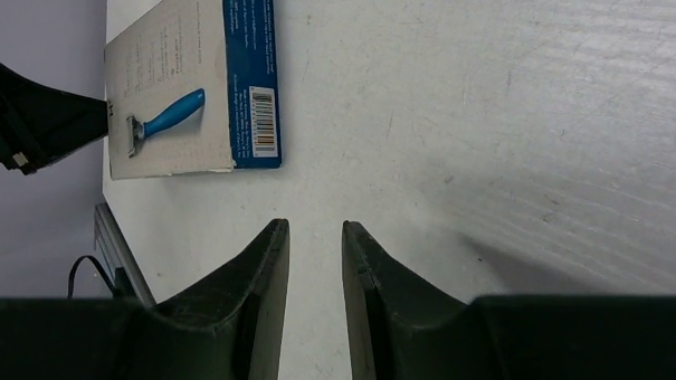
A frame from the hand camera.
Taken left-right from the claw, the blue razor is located 3 inches left.
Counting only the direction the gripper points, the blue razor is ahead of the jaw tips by 4 inches.
